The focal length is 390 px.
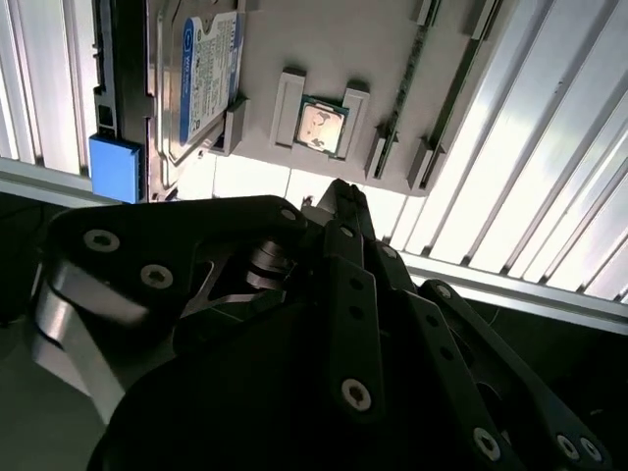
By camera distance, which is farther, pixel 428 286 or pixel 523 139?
pixel 523 139

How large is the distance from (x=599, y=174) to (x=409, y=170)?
154mm

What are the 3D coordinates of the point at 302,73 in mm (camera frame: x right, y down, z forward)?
(-7, -115, 278)

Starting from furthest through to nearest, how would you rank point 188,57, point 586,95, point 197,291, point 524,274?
point 524,274 > point 586,95 > point 188,57 > point 197,291

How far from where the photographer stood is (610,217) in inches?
13.01

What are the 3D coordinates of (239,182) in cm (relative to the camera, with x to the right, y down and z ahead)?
(-6.4, -4.5, 33.9)

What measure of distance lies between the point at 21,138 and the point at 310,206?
32.0 cm

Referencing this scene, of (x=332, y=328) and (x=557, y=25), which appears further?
(x=557, y=25)

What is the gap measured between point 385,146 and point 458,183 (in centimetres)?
8.5

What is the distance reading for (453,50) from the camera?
0.265 metres

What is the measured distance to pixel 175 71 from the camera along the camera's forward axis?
0.537 feet

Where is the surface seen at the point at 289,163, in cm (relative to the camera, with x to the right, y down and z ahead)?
(-1.9, -5.7, 31.8)

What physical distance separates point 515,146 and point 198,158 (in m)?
0.242

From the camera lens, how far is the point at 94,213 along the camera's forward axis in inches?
3.13

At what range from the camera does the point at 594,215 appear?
1.085 ft

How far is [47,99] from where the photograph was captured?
31.0 centimetres

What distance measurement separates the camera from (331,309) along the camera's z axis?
0.270 feet

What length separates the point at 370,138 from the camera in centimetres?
30.1

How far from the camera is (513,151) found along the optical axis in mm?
308

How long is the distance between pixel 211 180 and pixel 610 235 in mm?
356

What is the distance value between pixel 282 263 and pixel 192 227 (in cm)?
3.1

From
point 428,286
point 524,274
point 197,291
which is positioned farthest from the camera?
point 524,274

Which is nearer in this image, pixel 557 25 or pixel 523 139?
pixel 557 25
